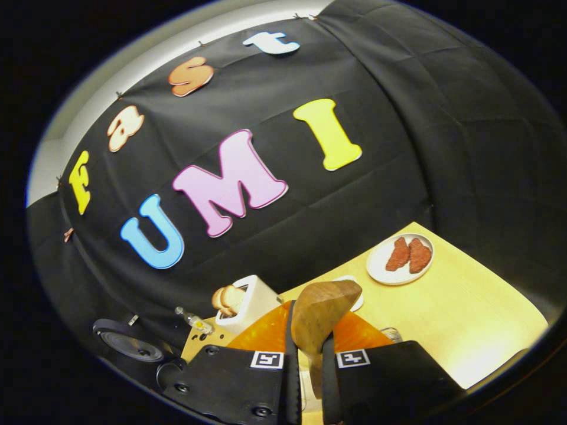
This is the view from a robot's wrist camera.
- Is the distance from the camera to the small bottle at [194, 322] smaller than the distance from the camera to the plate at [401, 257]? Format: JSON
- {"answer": false}
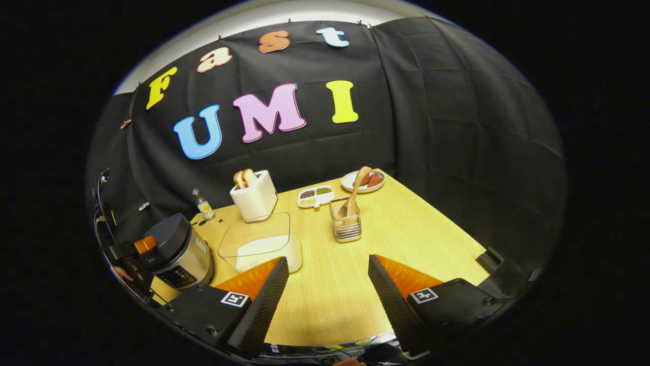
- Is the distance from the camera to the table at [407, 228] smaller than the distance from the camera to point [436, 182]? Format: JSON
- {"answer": true}
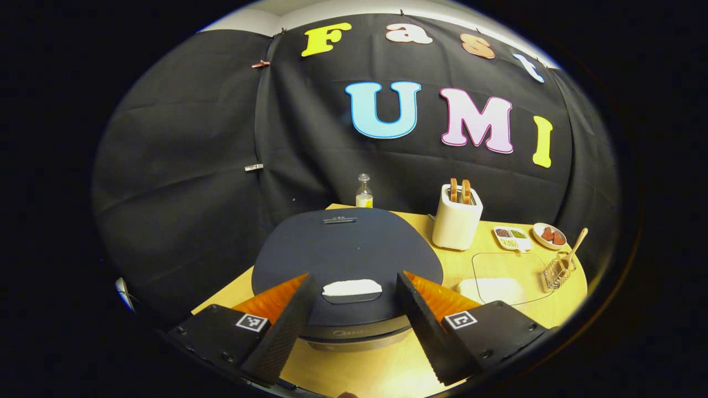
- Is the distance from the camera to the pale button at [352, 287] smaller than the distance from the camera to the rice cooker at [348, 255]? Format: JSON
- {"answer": true}
